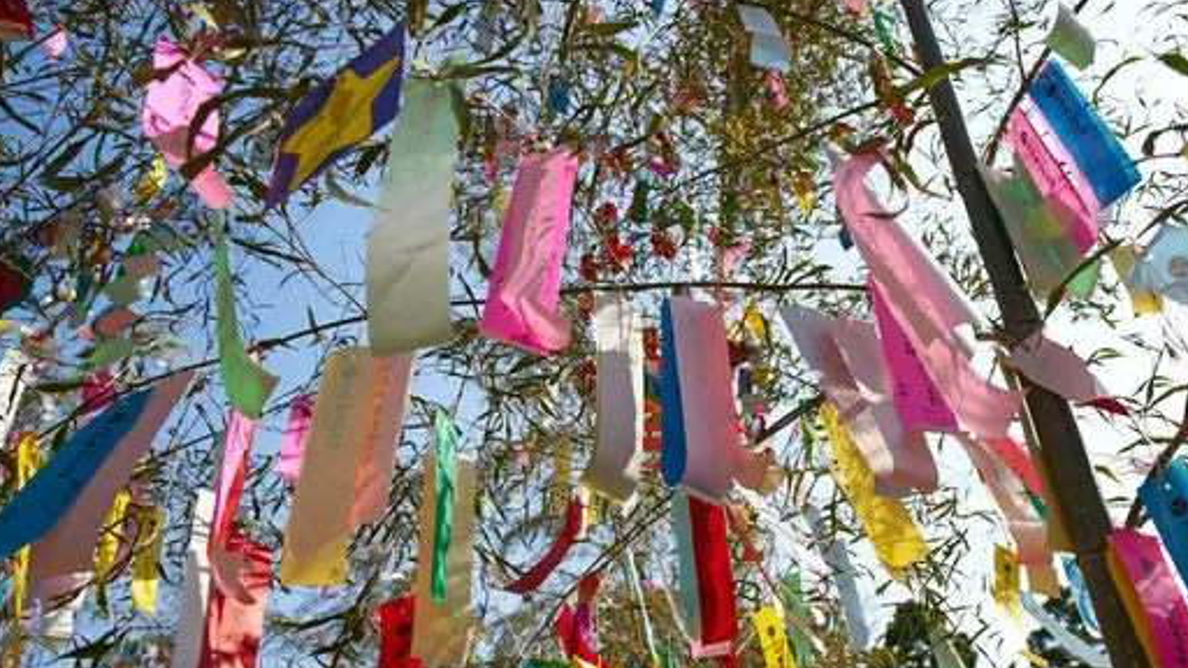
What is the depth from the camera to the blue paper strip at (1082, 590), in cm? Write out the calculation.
Edge pixels: (1068, 556), (1093, 633)
Physical span parallel to the image plane ≈ 13.3 cm
Apparent span = √((1093 − 1068)² + (633 − 556)²) = 81 px
Focal length ≈ 940 px
Distance = focal length × physical span ÷ apparent span = 940 × 13.3 ÷ 81 = 154.3 cm
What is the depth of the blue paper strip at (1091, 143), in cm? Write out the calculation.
Edge pixels: (1040, 70), (1124, 195)
Physical span parallel to the image plane ≈ 19.5 cm
Apparent span = √((1124 − 1040)² + (195 − 70)²) = 151 px
Distance = focal length × physical span ÷ apparent span = 940 × 19.5 ÷ 151 = 121.4 cm
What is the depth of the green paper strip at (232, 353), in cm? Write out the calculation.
Edge pixels: (216, 219), (273, 391)
Physical span parallel to the image plane ≈ 19.3 cm
Apparent span = √((273 − 216)² + (391 − 219)²) = 181 px
Distance = focal length × physical span ÷ apparent span = 940 × 19.3 ÷ 181 = 100.2 cm
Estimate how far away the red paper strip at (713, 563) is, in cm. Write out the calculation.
Edge pixels: (707, 501), (719, 644)
Physical span parallel to the image plane ≈ 20.5 cm
Apparent span = √((719 − 707)² + (644 − 501)²) = 144 px
Distance = focal length × physical span ÷ apparent span = 940 × 20.5 ÷ 144 = 133.8 cm
